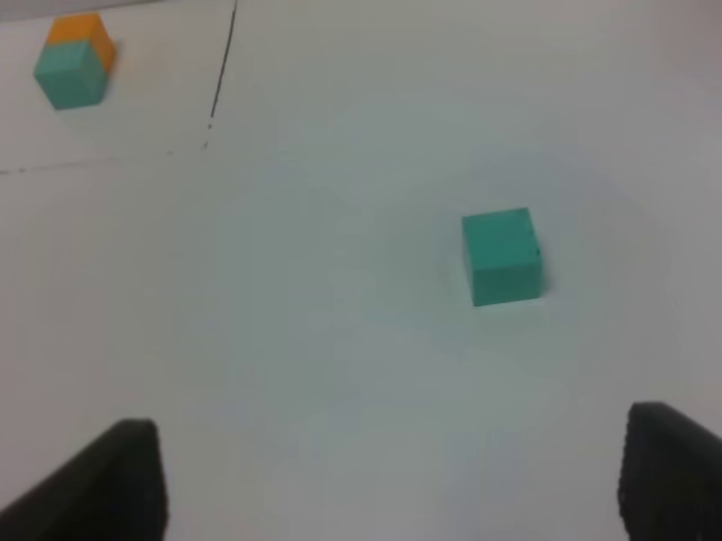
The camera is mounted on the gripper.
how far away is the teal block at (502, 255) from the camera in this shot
16 inches

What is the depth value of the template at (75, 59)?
23 inches

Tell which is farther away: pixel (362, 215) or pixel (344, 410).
Pixel (362, 215)

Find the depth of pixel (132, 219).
20 inches

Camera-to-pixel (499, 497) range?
14 inches

